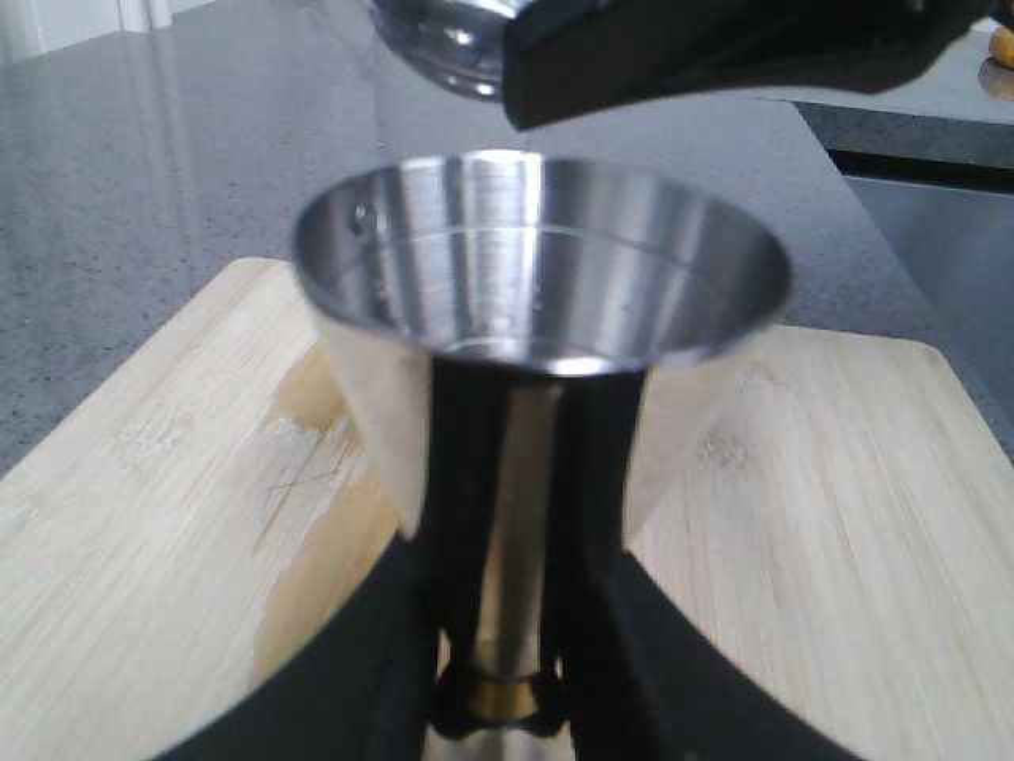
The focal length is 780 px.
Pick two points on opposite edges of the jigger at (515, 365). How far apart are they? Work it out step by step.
True span ≈ 6.9 cm
Edges: (514, 727), (516, 152)
Span in the image = √((516 - 514)² + (727 - 152)²) = 575 px
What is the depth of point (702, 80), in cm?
10.3
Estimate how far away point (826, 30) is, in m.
0.106
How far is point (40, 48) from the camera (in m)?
0.633
